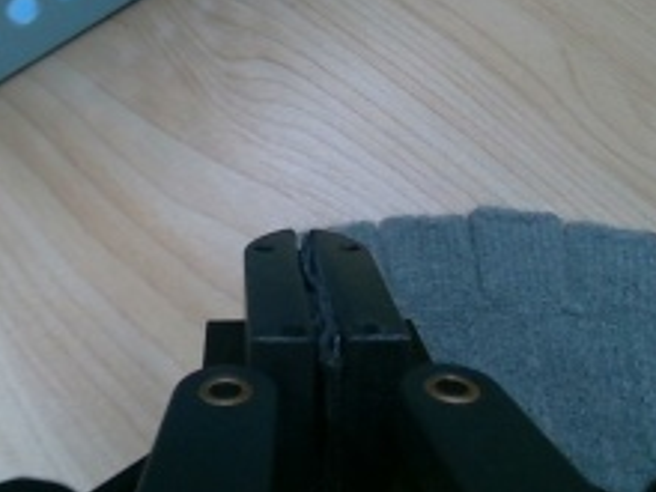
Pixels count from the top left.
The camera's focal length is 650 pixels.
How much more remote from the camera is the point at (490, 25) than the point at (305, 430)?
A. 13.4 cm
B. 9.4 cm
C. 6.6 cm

A

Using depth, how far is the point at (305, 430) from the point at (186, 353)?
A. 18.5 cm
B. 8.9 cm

B

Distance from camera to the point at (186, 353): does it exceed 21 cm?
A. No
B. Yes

A

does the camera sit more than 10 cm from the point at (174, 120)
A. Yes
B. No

A

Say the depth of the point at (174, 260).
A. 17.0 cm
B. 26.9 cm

A

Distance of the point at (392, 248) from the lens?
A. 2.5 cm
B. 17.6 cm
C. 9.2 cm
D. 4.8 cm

B

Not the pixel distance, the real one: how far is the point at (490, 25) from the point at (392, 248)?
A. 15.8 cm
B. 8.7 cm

B

